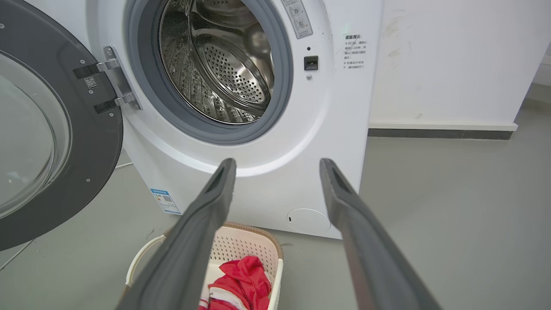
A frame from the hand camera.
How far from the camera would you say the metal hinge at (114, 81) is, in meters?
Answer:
Roughly 0.450 meters from the viewpoint.
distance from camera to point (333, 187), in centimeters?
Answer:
Point (333, 187) sits about 9.3 centimeters away.
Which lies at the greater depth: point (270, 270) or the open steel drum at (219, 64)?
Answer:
the open steel drum at (219, 64)
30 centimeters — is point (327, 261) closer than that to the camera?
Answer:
Nope.
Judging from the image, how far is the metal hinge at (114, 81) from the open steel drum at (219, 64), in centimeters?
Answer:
I'd say 39.8 centimeters.
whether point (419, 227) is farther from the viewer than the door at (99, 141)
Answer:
Yep.
